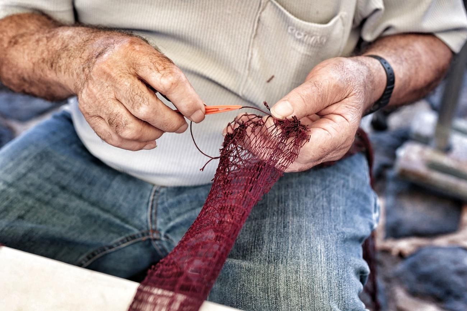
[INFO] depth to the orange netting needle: 59cm
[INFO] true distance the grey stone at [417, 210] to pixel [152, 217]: 57cm
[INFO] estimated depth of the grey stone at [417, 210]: 107cm
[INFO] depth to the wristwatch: 70cm
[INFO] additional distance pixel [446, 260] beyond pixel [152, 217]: 24cm
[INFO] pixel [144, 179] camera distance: 73cm
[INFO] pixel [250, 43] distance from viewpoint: 66cm
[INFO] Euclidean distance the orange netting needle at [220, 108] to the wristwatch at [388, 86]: 22cm
